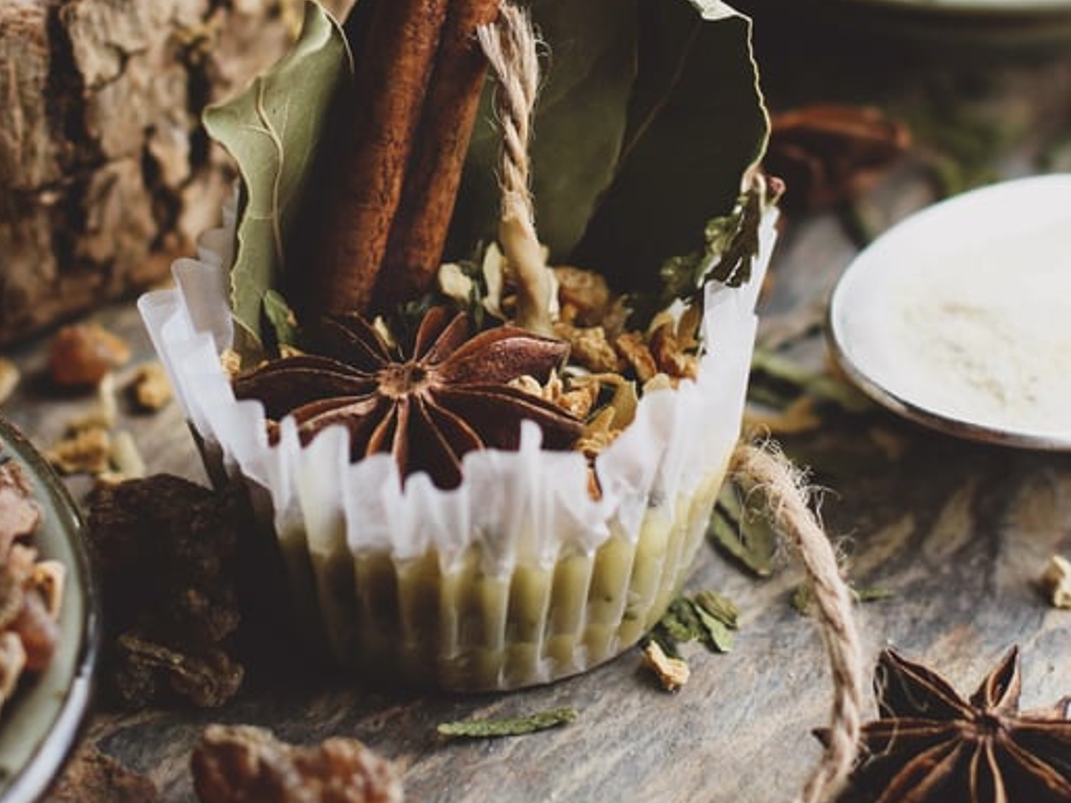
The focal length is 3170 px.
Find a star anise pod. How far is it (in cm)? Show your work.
Pixel: (417, 393)
Opposite edges: (234, 384), (580, 426)
Span in pixels = √((580 - 234)² + (426 - 384)²) = 349 px
Actual span ≈ 3.9 cm
Depth = focal length · actual span / span in pixels = 3170 · 3.9 / 349 = 35.4 cm
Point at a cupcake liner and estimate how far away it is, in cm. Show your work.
Pixel: (484, 532)
Opposite edges: (209, 470), (703, 532)
Span in pixels = √((703 - 209)² + (532 - 470)²) = 498 px
Actual span ≈ 5.5 cm
Depth = focal length · actual span / span in pixels = 3170 · 5.5 / 498 = 35.0 cm
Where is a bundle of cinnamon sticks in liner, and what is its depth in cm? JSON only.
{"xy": [434, 19], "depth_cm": 36.1}
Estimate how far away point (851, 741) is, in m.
0.342
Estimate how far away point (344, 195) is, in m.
0.365
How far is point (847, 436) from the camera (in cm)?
40.2
